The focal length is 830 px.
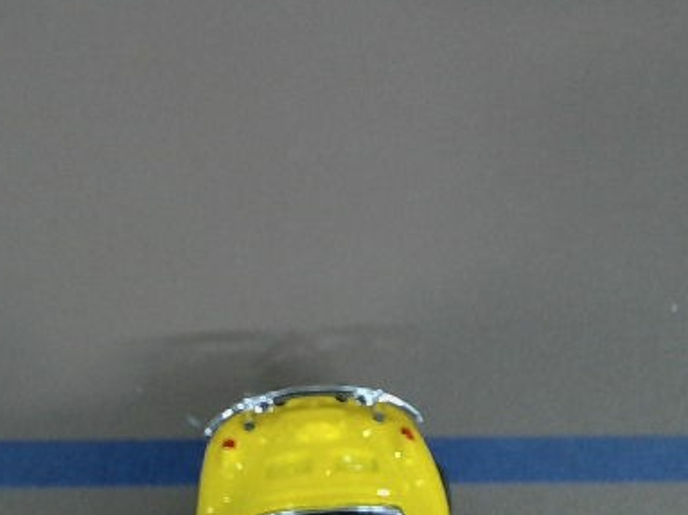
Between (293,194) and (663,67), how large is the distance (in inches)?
3.52

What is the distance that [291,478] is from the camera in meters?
0.130

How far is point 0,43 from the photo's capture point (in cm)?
18.4

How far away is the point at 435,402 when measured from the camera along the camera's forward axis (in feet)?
0.610

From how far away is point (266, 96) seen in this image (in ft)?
0.617

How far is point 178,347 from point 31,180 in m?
0.051

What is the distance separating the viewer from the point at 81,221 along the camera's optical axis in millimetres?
182

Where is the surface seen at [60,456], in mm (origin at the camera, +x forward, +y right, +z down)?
(178, -63, 44)

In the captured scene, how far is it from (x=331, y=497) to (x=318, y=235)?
7.3 cm

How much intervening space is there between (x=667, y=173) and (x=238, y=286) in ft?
0.329

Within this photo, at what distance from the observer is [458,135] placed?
0.628 feet

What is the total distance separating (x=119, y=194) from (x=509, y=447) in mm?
103

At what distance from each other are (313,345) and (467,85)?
0.226 ft

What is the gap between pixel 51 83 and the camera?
184mm

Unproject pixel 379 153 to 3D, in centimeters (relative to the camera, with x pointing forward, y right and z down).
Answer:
(18.9, 0.8, -2.4)

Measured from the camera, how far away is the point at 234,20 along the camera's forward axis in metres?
0.189

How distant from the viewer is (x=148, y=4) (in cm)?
18.8

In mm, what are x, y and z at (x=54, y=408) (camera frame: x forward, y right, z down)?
(178, -64, 33)
